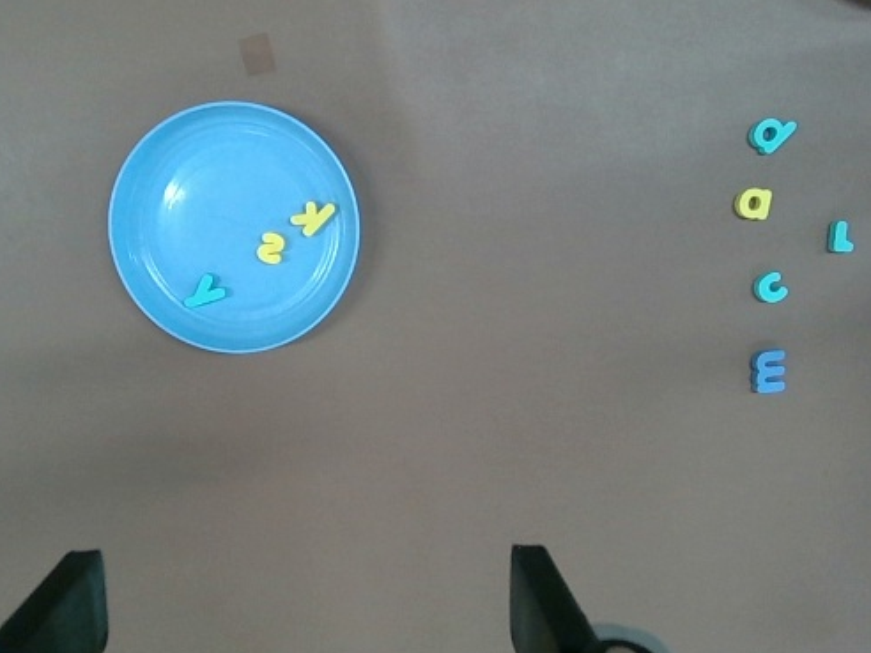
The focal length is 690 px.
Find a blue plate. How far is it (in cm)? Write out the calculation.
Position in the image: (232, 209)
Endpoints: (233, 103), (233, 353)
Span in the image = 353 - 103 = 250 px
Actual span: about 19.8 cm
Distance from the camera = focal length * actual span / span in the image = 690 * 19.8 / 250 = 54.6 cm
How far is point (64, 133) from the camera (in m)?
0.553
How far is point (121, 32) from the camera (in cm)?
53.9
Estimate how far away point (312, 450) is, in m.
0.596
